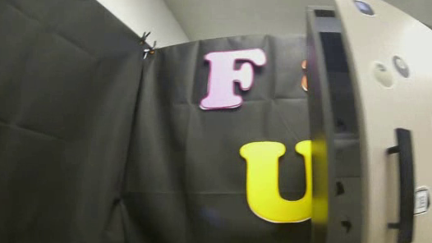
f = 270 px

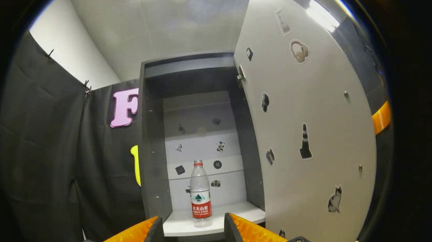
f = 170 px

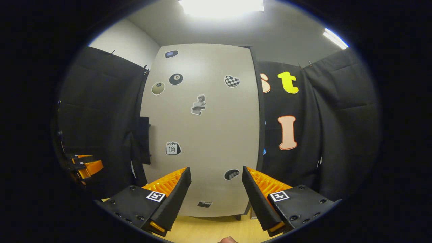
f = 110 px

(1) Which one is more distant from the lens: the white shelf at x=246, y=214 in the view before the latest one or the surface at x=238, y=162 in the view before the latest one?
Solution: The surface at x=238, y=162 in the view before the latest one
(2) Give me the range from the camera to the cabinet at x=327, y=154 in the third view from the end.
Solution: 0.43 metres
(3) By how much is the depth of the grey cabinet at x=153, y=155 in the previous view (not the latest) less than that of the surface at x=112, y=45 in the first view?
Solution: 0.76 metres
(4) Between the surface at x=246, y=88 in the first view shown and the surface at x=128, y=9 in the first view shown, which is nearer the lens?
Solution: The surface at x=246, y=88 in the first view shown
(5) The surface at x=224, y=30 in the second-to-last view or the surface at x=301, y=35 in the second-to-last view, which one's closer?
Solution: The surface at x=301, y=35 in the second-to-last view
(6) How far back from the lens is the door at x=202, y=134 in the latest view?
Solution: 0.31 metres
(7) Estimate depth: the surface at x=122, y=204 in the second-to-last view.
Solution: 0.74 metres
